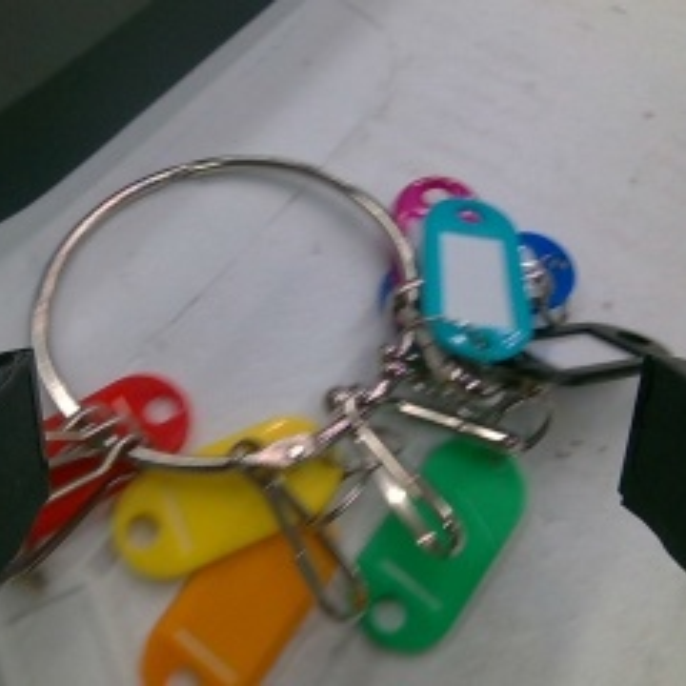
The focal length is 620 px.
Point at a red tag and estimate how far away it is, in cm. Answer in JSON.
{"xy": [144, 395], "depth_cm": 13.8}
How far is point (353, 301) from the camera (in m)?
0.152
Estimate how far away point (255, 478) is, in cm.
12.3
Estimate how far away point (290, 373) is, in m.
0.144
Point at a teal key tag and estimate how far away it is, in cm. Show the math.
Position in the image: (475, 292)
Opposite edges: (424, 280), (524, 280)
Size in the image = 524 − 424 = 100 px
Actual size ≈ 2.2 cm
Depth = focal length × actual size / size in the image = 620 × 2.2 / 100 = 13.6 cm
